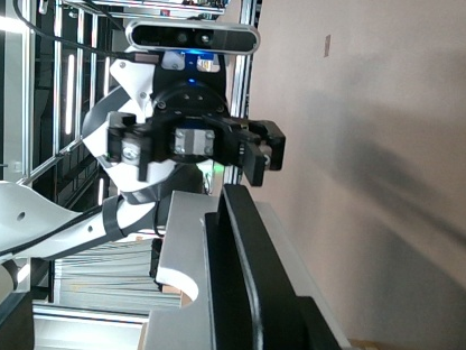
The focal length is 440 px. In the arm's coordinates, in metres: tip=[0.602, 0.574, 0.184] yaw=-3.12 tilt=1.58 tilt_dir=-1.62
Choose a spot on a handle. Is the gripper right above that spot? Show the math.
Handle: at (252, 291)
Going straight down, the gripper lands at: (216, 307)
Gap right in the image ~ 0.017 m
Gap up in the image ~ -0.022 m, ignoring height (the point only appears above the landing spot because of the viewpoint)
Image right, in the arm's axes = (cos(yaw), sin(yaw)) = (cos(-3.12), sin(-3.12)) = (-1.000, -0.022)
Image up, in the arm's axes = (-sin(yaw), cos(yaw)) = (0.022, -1.000)
Move = gap right * image right + gap up * image up = 0.017 * (-1.000, -0.022) + (-0.022) * (0.022, -1.000) = (-0.017, 0.022) m
Goal = tip + move = (0.602, 0.574) + (-0.017, 0.022) = (0.585, 0.596) m
Length of the move = sqrt((-0.017)**2 + 0.022**2) = 0.028 m
Lined up (within 0.02 m)? 0.028 >= 0.02, so no
